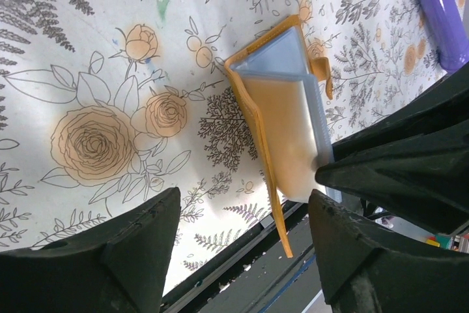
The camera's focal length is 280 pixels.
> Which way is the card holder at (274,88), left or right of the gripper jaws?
right
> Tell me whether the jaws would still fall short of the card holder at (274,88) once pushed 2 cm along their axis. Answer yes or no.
yes
